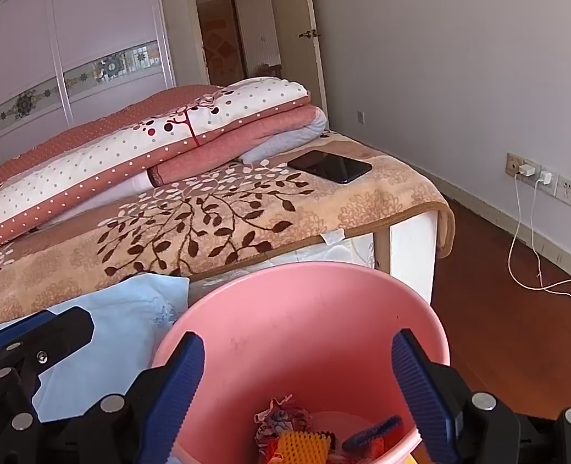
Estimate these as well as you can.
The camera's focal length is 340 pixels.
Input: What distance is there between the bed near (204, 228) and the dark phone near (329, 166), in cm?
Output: Somewhere around 24 centimeters.
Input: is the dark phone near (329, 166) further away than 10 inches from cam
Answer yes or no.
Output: Yes.
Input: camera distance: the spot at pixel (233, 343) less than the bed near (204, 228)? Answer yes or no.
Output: Yes.
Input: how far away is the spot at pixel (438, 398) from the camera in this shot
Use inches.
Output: The camera is 3 inches from the spot at pixel (438, 398).
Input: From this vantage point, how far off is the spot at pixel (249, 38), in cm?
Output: It's roughly 313 centimeters from the lens.
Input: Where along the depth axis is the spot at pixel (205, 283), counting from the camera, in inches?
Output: The spot at pixel (205, 283) sits about 19 inches away.
